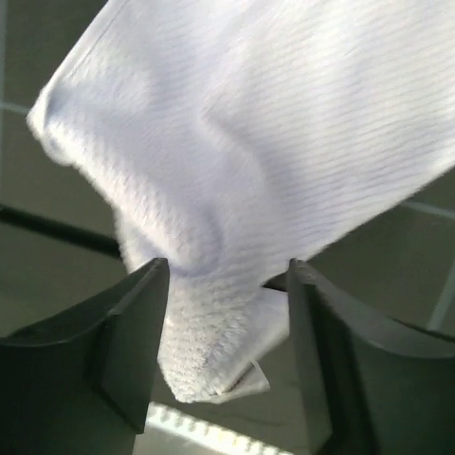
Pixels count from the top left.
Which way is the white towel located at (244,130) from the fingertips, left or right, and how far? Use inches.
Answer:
0.3 in right
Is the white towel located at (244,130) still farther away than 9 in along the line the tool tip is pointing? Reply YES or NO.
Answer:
NO
